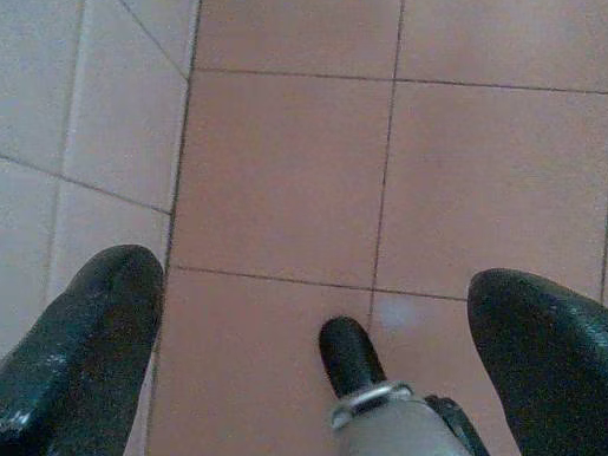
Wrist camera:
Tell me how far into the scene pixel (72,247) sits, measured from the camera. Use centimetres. 45.7cm
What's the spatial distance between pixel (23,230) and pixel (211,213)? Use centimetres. 33.3cm
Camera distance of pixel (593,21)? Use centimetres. 67.2cm
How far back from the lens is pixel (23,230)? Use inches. 15.1in
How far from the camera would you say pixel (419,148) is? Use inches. 26.7in
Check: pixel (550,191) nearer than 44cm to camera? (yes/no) no
